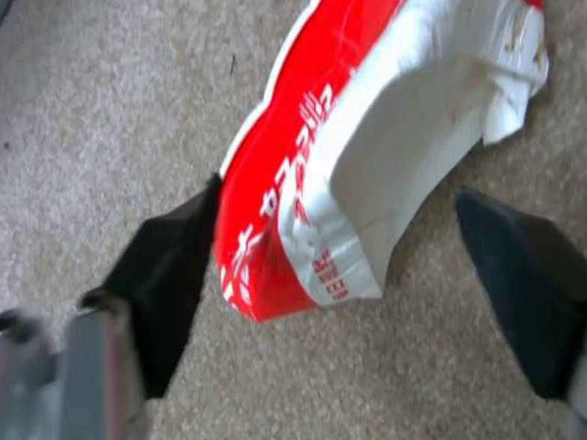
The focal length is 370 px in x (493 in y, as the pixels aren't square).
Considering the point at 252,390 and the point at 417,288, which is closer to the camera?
the point at 417,288

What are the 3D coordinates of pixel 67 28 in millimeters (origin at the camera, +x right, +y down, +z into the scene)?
(-160, -103, 270)

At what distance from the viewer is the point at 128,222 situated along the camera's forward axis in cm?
22.7

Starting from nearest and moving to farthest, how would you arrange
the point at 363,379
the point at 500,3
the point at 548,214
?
1. the point at 500,3
2. the point at 548,214
3. the point at 363,379

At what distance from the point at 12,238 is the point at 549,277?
325mm

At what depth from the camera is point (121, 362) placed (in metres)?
0.075

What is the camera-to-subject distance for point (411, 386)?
0.150 metres

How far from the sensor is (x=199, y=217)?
11.1 centimetres

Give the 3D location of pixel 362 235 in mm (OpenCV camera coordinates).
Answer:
(22, 4, 118)

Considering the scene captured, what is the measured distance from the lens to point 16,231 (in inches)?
10.80

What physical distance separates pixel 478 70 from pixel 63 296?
256 millimetres

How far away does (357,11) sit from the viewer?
0.466 feet

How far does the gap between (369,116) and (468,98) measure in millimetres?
55

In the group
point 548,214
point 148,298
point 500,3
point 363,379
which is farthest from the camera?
point 363,379

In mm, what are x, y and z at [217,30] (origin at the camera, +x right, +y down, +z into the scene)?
(-43, -80, 211)

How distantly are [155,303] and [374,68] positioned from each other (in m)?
0.065

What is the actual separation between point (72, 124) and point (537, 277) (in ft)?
0.907

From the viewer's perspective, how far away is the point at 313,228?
104mm

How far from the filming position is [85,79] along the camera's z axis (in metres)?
0.256

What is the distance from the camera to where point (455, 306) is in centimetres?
14.6

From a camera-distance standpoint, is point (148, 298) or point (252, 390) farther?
point (252, 390)

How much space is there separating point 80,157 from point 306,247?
0.668 feet

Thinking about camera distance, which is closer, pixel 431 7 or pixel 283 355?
pixel 431 7
